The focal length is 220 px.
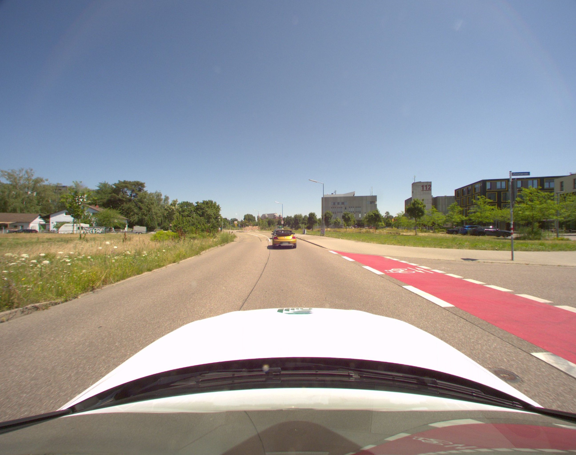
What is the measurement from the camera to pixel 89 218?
5579cm

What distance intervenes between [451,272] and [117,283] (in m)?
10.3

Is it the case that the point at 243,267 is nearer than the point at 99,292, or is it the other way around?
the point at 99,292

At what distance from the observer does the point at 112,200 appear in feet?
261

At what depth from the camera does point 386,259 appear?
10.1 m

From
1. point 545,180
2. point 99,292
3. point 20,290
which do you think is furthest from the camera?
point 545,180

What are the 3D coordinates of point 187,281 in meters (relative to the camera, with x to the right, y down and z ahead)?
(-3.16, 1.64, 6.54)

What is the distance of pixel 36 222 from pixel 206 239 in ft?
226

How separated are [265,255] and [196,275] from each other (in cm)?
527

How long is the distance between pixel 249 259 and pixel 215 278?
13.4ft

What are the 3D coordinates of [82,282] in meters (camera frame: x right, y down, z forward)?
(-5.43, 1.43, 5.58)

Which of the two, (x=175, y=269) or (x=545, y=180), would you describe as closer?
(x=175, y=269)

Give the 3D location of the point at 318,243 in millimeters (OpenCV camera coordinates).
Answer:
(2419, 1544, 19470)

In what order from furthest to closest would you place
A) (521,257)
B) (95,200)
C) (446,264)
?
(95,200), (521,257), (446,264)

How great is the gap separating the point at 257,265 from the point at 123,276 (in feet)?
14.7

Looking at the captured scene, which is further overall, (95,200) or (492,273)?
(95,200)

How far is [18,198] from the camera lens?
216 ft

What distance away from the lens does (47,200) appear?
72.1 metres

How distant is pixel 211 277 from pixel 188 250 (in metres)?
6.19

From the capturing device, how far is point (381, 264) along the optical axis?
866cm

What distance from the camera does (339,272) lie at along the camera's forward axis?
746cm

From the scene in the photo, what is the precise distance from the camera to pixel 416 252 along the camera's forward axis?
39.5 ft

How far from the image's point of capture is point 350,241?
2013 cm
